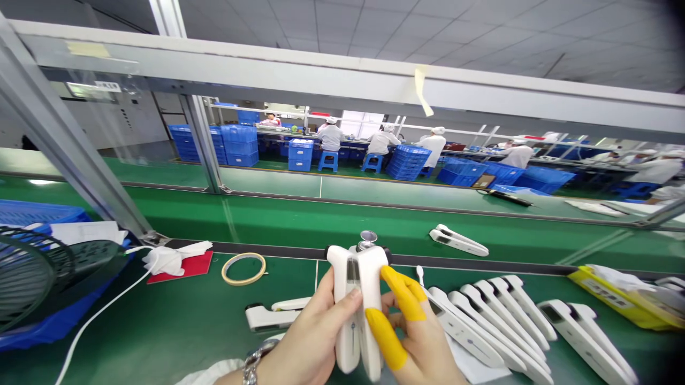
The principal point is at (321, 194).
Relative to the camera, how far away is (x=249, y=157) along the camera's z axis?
10.493ft

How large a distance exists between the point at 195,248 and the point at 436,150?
3.752m

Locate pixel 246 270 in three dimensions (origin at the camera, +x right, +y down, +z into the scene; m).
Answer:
(-0.170, 0.230, 0.380)

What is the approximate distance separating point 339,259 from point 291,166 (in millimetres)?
3170

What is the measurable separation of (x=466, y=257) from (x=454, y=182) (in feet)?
11.405

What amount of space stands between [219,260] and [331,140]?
308.9 cm

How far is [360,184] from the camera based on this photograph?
113.6 cm

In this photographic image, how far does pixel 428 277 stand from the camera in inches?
15.41

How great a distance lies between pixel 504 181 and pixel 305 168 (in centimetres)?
425.3

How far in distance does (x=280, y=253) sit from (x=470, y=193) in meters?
1.297

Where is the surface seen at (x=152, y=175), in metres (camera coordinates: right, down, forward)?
(-0.868, -0.126, 0.860)

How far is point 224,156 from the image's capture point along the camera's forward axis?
10.336 feet

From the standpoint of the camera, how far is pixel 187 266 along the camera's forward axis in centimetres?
37.4

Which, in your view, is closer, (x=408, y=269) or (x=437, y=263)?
(x=408, y=269)

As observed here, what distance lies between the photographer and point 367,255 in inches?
7.48

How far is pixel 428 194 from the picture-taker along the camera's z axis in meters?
1.184

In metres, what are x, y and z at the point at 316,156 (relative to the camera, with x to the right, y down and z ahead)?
(-0.111, -1.135, 3.859)

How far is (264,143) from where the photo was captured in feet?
14.723

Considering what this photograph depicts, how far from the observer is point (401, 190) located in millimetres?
1236
